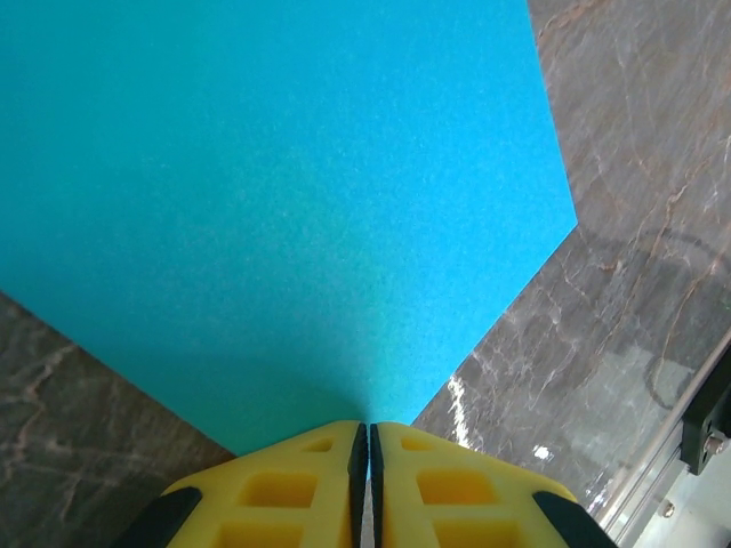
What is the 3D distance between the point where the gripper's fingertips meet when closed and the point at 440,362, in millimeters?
24

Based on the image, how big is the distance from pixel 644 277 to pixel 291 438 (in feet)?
0.477

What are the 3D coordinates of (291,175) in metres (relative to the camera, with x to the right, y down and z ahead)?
(-0.010, -0.015, 0.067)

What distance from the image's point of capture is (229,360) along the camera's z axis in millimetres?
69

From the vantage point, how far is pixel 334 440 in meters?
0.080

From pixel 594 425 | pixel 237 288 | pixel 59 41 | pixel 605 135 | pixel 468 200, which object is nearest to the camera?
pixel 59 41

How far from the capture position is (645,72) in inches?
4.74

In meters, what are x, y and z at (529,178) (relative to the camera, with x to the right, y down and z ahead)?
(0.039, -0.022, 0.103)

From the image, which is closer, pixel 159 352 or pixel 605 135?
pixel 159 352

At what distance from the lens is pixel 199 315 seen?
0.064 metres

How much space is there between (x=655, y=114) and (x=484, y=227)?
7.7 cm

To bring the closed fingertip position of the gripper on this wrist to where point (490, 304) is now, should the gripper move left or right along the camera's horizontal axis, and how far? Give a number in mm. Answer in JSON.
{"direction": "right", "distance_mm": 30}

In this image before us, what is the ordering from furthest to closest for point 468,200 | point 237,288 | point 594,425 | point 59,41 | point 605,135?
point 594,425 > point 605,135 > point 468,200 > point 237,288 > point 59,41

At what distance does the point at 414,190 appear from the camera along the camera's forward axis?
82 millimetres

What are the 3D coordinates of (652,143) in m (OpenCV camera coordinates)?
(0.089, -0.040, 0.135)

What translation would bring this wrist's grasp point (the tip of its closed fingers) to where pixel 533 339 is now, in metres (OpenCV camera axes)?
(0.048, -0.017, 0.032)

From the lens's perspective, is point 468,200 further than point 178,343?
Yes

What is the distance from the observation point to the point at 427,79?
0.251 ft

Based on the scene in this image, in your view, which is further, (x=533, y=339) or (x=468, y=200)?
(x=533, y=339)

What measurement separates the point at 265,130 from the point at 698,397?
31.5 cm

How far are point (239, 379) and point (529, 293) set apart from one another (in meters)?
0.079

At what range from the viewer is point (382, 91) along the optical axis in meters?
0.072

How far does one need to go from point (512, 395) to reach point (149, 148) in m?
0.113

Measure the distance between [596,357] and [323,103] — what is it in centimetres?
13.9

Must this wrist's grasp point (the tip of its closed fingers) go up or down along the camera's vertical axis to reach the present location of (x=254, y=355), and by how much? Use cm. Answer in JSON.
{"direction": "up", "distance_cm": 2.2}

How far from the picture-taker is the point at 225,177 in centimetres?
6.1

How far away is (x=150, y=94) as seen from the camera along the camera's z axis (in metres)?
0.052
